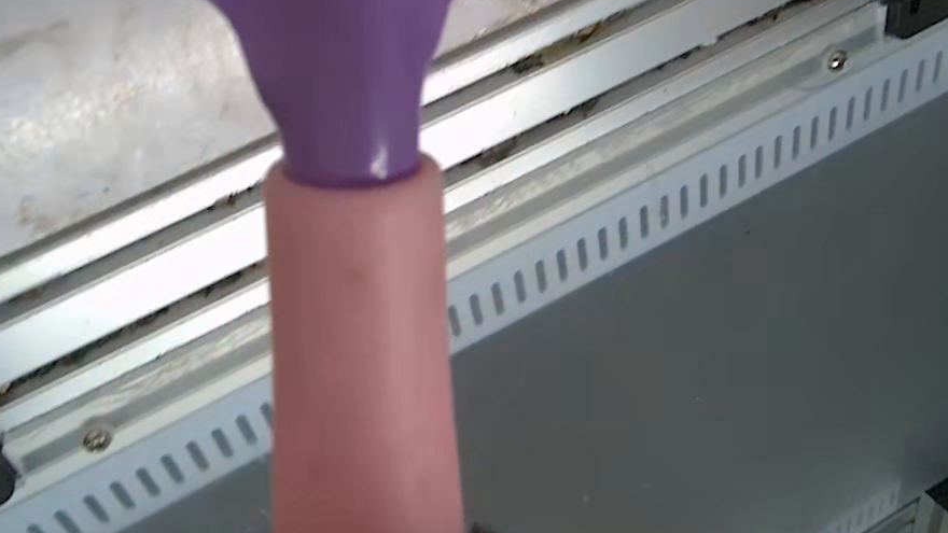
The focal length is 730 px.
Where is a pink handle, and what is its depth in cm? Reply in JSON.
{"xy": [370, 520], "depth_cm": 7.1}
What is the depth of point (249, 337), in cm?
28.3
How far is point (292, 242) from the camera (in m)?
0.07
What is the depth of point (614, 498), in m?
0.42
